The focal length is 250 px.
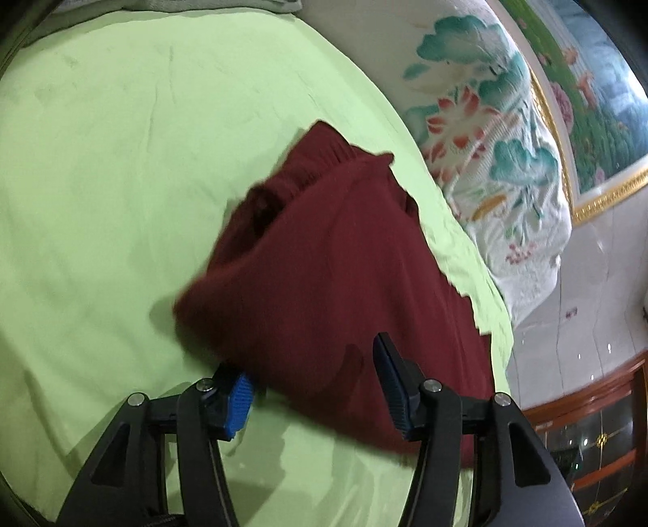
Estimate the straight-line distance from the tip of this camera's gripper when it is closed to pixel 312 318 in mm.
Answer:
26

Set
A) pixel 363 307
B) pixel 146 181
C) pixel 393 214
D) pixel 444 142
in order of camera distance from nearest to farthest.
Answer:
1. pixel 146 181
2. pixel 363 307
3. pixel 393 214
4. pixel 444 142

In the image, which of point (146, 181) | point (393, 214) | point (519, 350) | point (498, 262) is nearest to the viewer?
point (146, 181)

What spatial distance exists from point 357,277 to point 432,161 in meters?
0.495

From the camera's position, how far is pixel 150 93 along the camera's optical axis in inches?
3.97

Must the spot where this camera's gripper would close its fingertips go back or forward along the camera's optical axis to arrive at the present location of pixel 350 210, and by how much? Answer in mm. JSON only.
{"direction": "forward", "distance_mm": 29}

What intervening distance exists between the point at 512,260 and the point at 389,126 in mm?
618

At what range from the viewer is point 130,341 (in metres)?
0.072

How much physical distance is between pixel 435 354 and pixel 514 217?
2.141ft

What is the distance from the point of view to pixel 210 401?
69mm

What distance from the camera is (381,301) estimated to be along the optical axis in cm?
14.8

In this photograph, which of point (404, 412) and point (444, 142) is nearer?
point (404, 412)

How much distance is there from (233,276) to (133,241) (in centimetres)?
4.9

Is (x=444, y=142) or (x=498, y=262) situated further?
(x=498, y=262)

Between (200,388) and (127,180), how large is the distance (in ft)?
0.321

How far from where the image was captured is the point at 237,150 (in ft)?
0.477

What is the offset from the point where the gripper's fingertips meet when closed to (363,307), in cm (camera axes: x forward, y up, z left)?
(0.4, 1.5, -2.5)

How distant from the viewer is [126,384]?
65mm

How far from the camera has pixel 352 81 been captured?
13.17 inches

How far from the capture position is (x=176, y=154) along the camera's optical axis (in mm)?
110

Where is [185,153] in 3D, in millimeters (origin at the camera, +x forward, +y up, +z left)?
(115, 67, 76)

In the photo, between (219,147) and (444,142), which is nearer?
(219,147)

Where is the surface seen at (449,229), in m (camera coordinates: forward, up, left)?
(0.514, 0.097, -0.300)

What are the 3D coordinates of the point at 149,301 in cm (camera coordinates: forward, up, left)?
(8.3, -1.2, 6.8)

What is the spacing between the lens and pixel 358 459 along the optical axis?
5.18 inches

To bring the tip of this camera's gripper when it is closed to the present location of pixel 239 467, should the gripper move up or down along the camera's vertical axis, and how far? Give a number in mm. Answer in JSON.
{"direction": "down", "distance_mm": 53}

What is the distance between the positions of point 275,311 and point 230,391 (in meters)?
0.036
